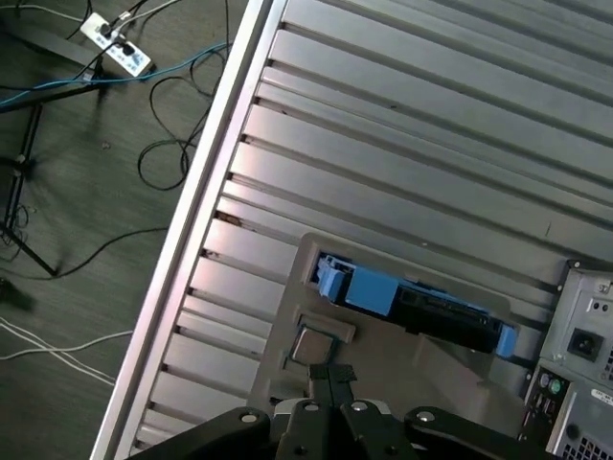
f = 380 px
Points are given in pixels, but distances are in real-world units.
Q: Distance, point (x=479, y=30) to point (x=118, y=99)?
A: It comes to 115.4 cm.
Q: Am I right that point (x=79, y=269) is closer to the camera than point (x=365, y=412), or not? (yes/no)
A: No
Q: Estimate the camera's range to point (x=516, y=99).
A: It's roughly 38.2 cm from the lens.
